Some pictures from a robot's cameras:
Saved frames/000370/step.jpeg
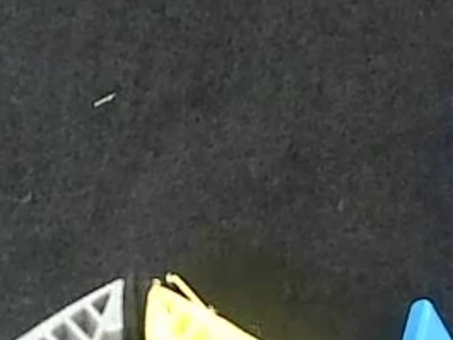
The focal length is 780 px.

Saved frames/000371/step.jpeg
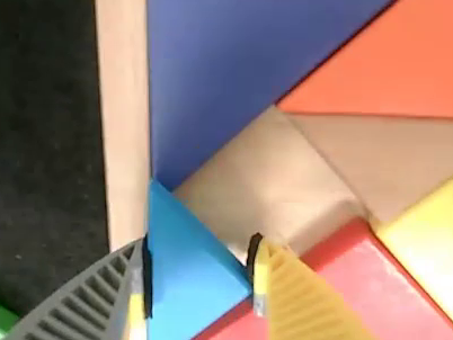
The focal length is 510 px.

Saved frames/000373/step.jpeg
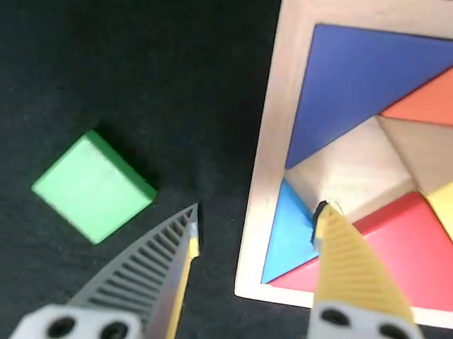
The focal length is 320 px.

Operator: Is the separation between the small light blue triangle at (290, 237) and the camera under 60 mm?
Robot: nope
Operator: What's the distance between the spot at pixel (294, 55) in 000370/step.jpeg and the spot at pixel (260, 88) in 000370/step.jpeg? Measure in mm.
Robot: Estimated: 10 mm.
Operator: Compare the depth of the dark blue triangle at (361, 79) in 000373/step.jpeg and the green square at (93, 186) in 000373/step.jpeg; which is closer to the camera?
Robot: The dark blue triangle is closer to the camera.
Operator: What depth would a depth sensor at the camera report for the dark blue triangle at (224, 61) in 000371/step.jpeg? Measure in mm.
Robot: It's roughly 109 mm from the lens.
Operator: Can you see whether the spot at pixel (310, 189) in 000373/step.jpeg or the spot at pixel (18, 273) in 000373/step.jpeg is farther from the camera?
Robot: Looks like the spot at pixel (18, 273) in 000373/step.jpeg.
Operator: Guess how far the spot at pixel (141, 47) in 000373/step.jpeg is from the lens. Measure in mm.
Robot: I'd say 112 mm.
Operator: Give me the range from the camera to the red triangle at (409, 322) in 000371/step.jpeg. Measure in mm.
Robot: Around 129 mm.
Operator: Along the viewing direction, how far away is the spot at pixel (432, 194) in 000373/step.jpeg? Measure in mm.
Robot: Roughly 110 mm from the viewpoint.
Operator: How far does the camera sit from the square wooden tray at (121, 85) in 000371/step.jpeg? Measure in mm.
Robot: 111 mm or so.
